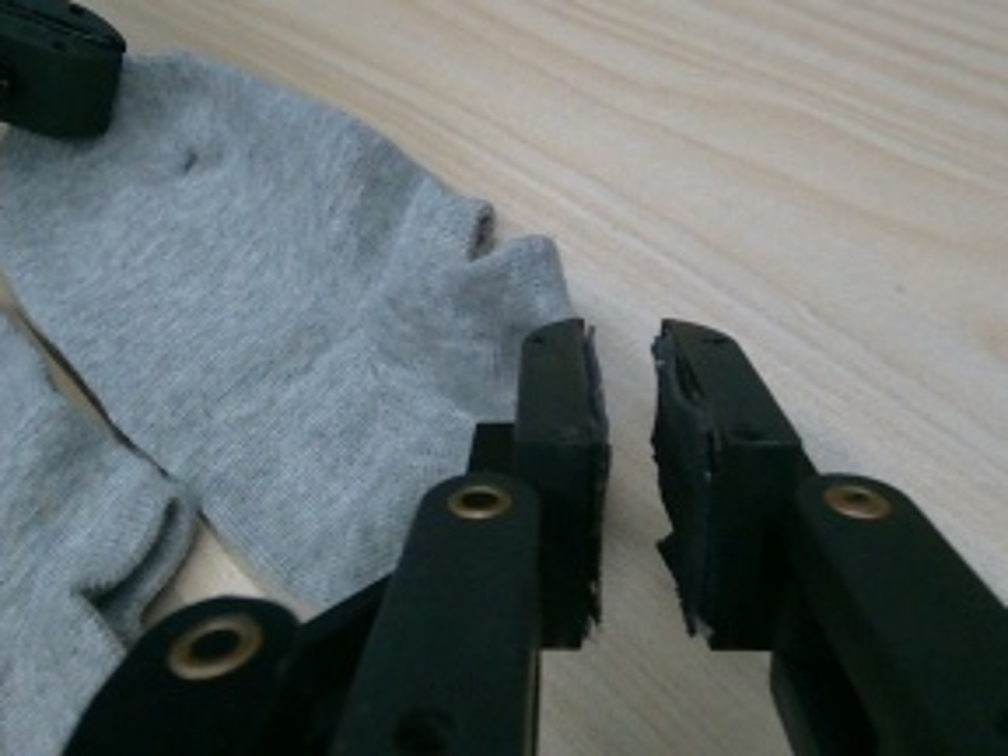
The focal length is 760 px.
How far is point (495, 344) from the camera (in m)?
0.125
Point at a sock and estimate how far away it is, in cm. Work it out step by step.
Position in the image: (271, 292)
Endpoints: (130, 440), (373, 132)
Size in the image = sqrt((373 - 130)^2 + (440 - 132)^2) = 392 px
True size ≈ 7.8 cm
Depth = focal length * true size / size in the image = 760 * 7.8 / 392 = 15.1 cm
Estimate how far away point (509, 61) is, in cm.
18.7
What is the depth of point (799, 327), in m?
0.139
